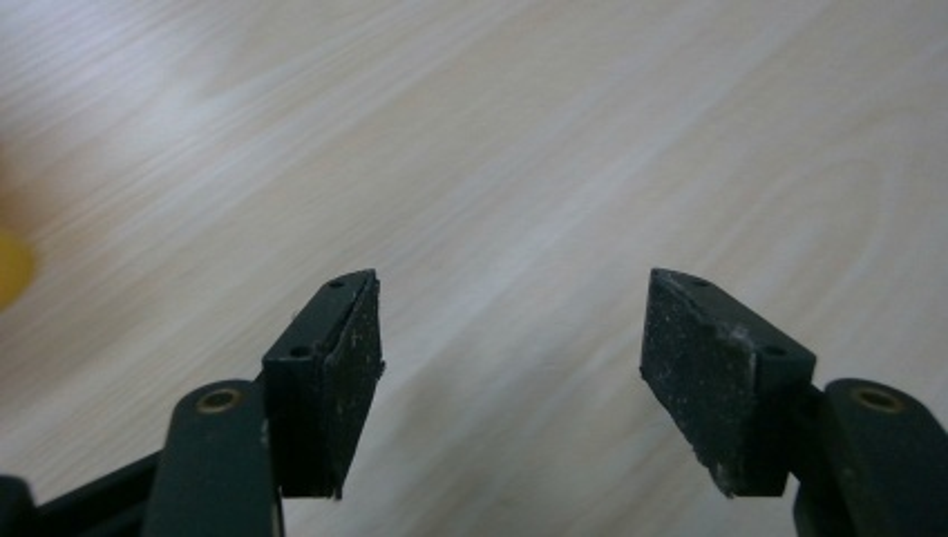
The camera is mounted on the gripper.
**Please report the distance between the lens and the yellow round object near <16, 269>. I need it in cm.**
14.0

